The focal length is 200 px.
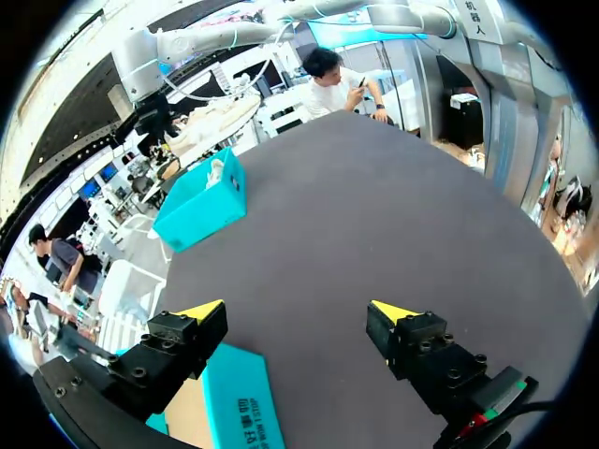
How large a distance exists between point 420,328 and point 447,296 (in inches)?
10.35

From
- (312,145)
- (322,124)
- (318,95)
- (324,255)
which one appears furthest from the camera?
(318,95)

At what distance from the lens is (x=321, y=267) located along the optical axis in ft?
1.221

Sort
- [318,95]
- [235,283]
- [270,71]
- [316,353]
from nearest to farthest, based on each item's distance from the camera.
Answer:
[316,353] < [235,283] < [318,95] < [270,71]

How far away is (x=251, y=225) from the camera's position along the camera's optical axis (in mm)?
544

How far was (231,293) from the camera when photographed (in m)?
0.407

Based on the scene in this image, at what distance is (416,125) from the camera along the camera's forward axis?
1.650 metres

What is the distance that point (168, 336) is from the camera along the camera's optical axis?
61 mm

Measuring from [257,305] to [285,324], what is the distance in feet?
0.248

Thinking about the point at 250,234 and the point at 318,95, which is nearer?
the point at 250,234

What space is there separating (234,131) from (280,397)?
21.58 inches

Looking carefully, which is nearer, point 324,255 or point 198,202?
point 324,255

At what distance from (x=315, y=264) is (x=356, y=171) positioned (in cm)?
30.9

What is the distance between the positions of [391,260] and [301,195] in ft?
1.037

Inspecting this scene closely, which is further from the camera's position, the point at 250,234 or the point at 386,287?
the point at 250,234

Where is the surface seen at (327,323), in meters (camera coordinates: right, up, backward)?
(0.048, -0.152, -0.292)

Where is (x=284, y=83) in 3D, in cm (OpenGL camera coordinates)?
(-41.5, 476.9, -521.7)

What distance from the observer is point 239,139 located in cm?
254.4

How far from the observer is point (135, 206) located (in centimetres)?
408.1

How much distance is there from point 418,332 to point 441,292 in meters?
0.265

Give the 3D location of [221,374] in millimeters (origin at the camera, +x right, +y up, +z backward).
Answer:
(-90, -172, -174)

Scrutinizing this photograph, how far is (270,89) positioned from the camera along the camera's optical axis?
289.1 centimetres

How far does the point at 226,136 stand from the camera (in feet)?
1.383
